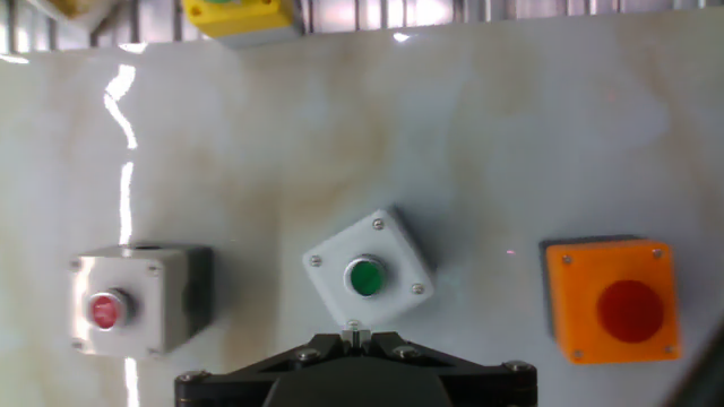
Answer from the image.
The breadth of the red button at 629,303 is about 38 mm.
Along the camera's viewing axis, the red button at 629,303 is 316 mm out.
